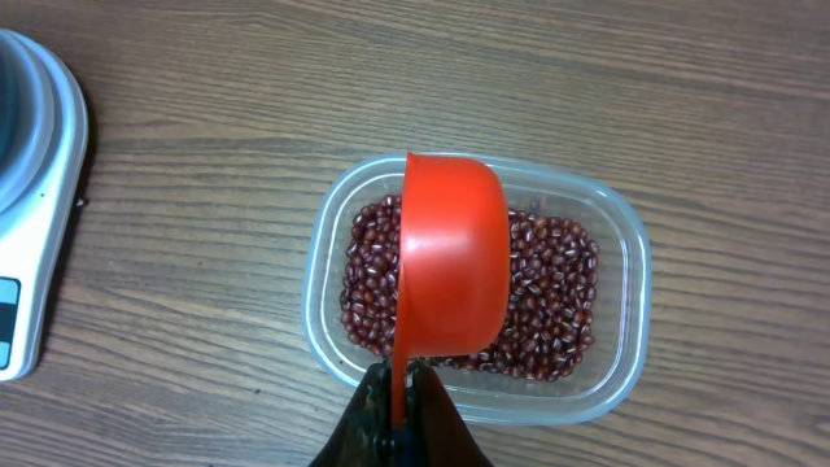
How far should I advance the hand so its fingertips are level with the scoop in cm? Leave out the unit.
1.7

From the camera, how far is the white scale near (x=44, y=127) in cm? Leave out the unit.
25.6

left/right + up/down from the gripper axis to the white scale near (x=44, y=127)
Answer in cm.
left by 22.6, up by 2.3

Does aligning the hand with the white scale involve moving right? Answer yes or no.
no

